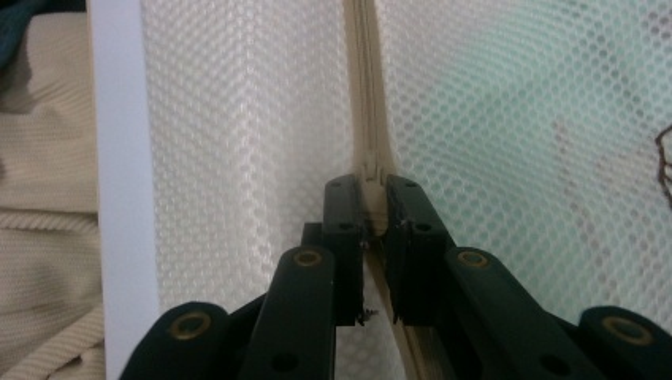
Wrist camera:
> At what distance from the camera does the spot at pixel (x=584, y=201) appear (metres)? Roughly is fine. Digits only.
0.13
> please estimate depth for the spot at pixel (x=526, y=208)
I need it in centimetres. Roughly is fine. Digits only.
13
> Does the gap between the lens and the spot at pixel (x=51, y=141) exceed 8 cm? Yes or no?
yes
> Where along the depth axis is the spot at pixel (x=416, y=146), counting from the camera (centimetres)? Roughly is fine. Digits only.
12
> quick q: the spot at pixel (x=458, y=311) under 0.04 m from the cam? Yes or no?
no
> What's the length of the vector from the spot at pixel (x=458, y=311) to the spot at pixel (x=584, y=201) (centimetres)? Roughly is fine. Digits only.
10
